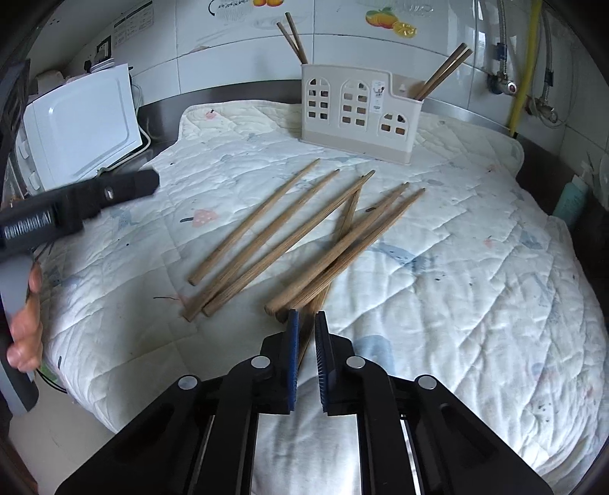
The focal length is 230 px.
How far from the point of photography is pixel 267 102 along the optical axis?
38.5 centimetres

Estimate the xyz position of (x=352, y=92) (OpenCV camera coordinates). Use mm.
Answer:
(71, -243, 274)

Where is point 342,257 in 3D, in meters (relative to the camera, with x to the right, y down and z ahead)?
(0.029, -0.001, 0.171)

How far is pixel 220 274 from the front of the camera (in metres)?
0.16

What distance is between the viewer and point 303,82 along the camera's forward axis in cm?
29.8

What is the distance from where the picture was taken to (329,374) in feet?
0.24

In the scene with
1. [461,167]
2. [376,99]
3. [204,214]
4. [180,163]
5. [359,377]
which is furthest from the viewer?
[461,167]

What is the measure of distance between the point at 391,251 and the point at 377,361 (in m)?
0.09

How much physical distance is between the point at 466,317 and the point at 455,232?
102mm

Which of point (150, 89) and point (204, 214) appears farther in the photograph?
point (150, 89)

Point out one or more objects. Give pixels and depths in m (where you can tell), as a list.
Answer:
- white appliance [79, 125]
- teal bottle [571, 197]
- cream utensil holder [357, 110]: 0.292 m
- quilted white mat [457, 266]: 0.166 m

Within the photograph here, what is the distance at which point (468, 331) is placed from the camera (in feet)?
0.41

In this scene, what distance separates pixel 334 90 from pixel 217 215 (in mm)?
259

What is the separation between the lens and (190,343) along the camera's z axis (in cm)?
12.3

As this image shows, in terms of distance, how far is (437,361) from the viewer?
11.3 centimetres

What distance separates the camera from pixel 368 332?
130 millimetres

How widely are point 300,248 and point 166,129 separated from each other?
57.6cm

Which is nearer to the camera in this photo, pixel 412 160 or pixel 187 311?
pixel 187 311
